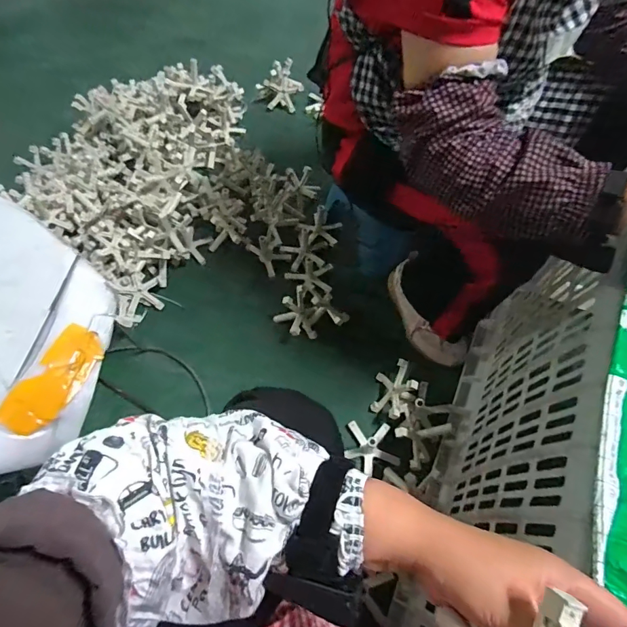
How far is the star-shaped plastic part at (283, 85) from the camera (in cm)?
119.2
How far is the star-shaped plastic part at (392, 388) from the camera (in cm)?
78.3
